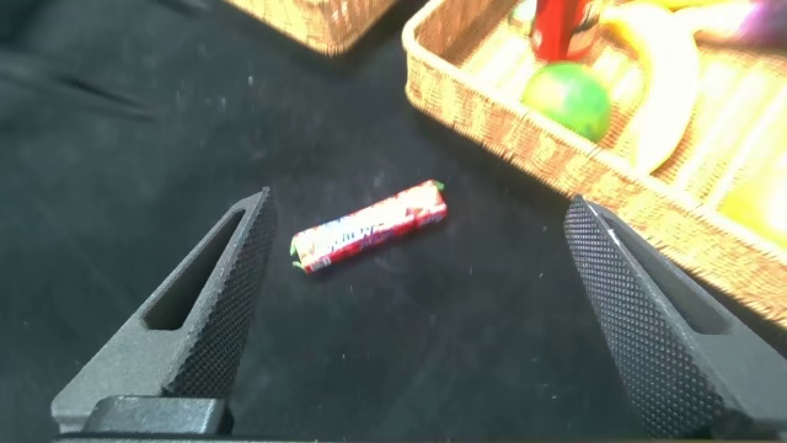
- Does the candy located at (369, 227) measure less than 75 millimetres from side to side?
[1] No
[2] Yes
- 2
